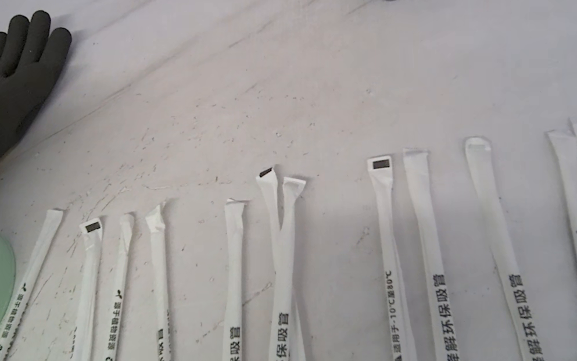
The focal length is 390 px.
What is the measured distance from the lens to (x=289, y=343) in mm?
211

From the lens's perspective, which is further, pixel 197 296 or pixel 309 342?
pixel 197 296

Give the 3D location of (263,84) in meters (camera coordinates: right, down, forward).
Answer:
(-0.021, -0.072, 0.314)

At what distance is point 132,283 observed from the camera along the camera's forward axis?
24.9 centimetres

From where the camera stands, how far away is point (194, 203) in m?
0.271

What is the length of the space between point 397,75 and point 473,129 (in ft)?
0.216

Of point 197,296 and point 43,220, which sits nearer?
point 197,296

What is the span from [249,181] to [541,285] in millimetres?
177

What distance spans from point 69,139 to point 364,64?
0.249 m

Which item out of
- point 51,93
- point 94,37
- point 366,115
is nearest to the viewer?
point 366,115

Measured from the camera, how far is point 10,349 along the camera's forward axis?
0.791 feet

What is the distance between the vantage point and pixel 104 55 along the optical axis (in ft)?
1.197

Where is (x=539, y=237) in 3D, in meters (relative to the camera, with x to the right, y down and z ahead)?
(0.137, 0.029, 0.226)

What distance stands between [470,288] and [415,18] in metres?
0.201

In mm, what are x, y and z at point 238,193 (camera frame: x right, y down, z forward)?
(-36, 8, 270)

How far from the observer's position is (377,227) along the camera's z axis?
24.3cm

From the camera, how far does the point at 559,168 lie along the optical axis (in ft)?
0.799

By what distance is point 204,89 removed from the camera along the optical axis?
12.65 inches

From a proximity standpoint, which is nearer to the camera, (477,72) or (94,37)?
(477,72)

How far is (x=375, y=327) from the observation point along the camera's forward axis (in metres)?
0.216

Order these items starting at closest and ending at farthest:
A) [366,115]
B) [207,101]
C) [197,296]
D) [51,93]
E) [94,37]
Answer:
[197,296] < [366,115] < [207,101] < [51,93] < [94,37]

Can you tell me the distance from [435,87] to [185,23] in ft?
0.755

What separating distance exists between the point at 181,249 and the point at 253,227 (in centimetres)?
5.0
